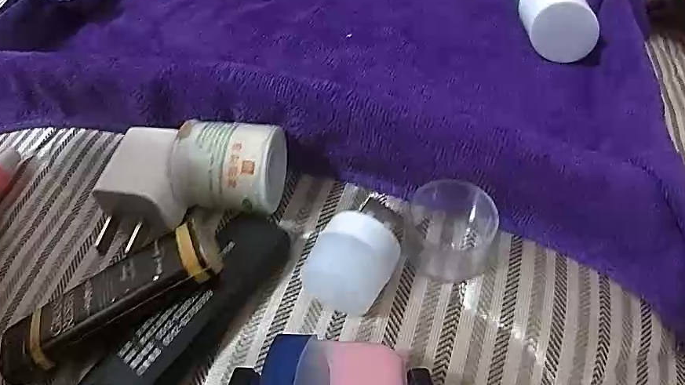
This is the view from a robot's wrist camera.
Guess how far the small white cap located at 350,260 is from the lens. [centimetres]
About 13.1 centimetres

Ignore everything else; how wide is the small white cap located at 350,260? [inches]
About 0.9 inches

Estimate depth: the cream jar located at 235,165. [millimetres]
About 142 millimetres

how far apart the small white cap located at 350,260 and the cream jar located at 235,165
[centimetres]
About 4.6 centimetres

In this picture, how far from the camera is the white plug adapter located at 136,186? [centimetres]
About 14.1 centimetres

